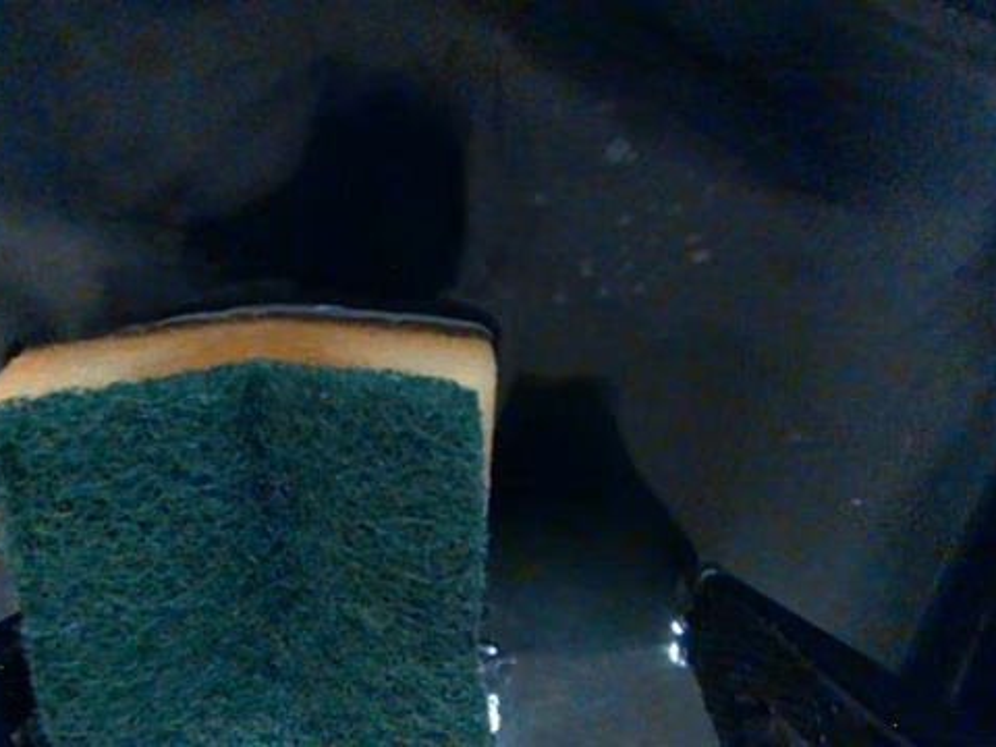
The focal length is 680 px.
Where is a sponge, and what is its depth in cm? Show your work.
Pixel: (239, 542)
Edges: (1, 522), (486, 522)
Size in pixels = 486 - 1 = 485 px
Real size: about 5.2 cm
Depth = focal length * real size / size in pixels = 680 * 5.2 / 485 = 7.3 cm
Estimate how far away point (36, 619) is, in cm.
7.3
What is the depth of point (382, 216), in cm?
8.7
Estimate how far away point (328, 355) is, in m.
0.073
